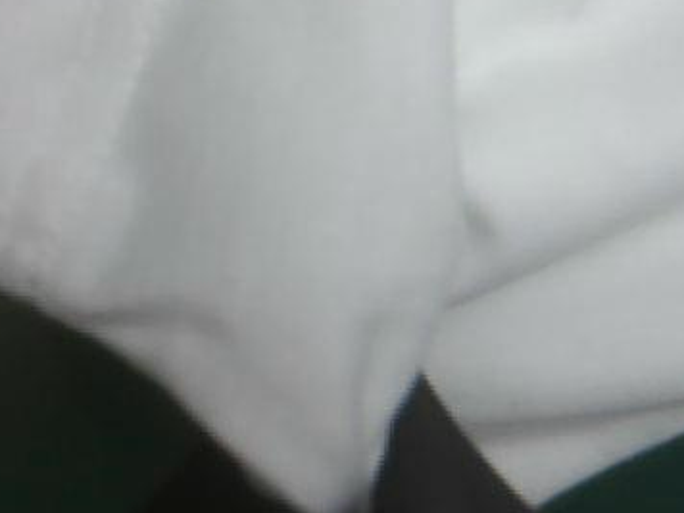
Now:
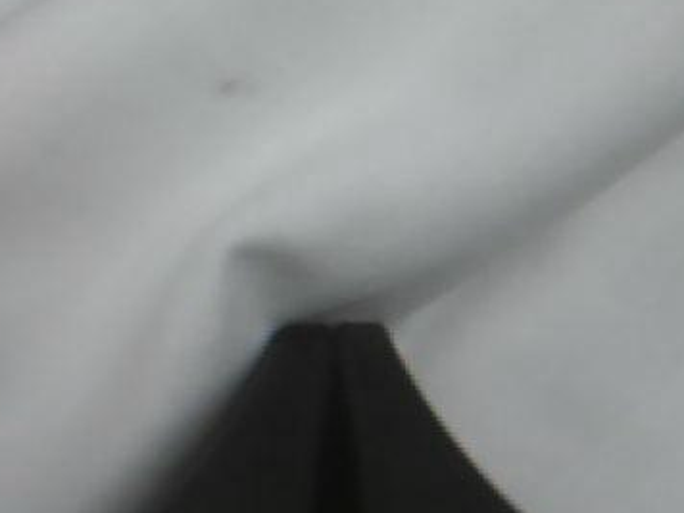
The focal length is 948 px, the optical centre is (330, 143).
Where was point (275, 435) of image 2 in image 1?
on the gripper
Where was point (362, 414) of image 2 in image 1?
on the gripper
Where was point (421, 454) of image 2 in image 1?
on the gripper
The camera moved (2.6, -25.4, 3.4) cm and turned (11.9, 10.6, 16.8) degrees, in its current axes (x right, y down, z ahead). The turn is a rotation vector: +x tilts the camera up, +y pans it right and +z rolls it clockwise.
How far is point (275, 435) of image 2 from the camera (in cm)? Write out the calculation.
Match in image 1: it moves with the camera, so can't triangulate
Depth by eye ≈ 8.8 cm
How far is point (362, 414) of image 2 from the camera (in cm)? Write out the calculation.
Match in image 1: it moves with the camera, so can't triangulate
Depth by eye ≈ 9.2 cm
